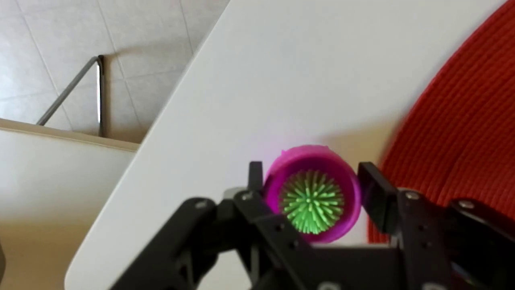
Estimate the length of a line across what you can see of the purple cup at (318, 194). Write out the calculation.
Physical size ≈ 5.7 cm
Edge pixels: (276, 158), (353, 224)
Size in the image = √((353 − 276)² + (224 − 158)²) = 101 px
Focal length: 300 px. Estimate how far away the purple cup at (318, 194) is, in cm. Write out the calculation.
Depth = focal length × physical size / size in the image = 300 × 5.7 / 101 = 16.9 cm
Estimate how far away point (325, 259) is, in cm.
8.1
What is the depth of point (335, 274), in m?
0.075
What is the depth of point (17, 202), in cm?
53.5
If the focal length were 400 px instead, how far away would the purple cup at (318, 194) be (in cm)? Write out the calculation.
Depth = focal length × physical size / size in the image = 400 × 5.7 / 101 = 22.6 cm
